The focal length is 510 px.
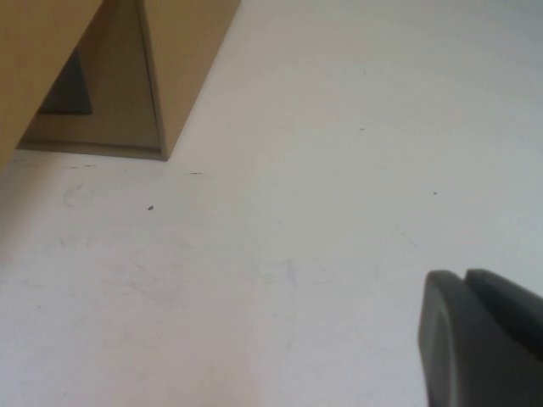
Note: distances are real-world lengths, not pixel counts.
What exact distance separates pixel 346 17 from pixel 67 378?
1.613 feet

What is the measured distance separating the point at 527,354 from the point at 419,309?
0.21 metres

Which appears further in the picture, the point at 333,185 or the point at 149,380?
the point at 333,185

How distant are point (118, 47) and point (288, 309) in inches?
7.72

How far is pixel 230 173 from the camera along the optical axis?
37.3cm

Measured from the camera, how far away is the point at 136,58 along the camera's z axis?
0.33 meters

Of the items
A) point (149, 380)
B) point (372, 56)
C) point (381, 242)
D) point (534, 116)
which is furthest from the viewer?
point (372, 56)

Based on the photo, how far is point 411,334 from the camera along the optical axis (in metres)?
0.27

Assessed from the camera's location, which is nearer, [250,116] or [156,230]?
[156,230]

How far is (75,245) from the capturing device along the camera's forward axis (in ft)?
1.05

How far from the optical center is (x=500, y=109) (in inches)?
17.20

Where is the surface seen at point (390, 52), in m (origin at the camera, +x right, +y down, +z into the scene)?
(0.127, -0.159, 0.522)

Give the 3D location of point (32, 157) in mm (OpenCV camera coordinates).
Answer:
(-174, -39, 388)

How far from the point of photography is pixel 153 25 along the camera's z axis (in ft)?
1.05

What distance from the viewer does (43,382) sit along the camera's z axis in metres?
0.25

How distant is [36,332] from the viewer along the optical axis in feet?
0.89

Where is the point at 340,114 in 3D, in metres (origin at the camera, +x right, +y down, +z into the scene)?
(0.064, -0.081, 0.434)

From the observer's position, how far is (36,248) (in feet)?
1.04

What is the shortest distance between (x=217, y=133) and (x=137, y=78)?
89 millimetres

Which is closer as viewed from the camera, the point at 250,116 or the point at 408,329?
the point at 408,329

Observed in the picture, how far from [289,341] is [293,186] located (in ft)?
0.42

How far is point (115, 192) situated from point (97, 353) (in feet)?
0.42

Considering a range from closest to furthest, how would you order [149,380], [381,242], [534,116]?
[149,380]
[381,242]
[534,116]
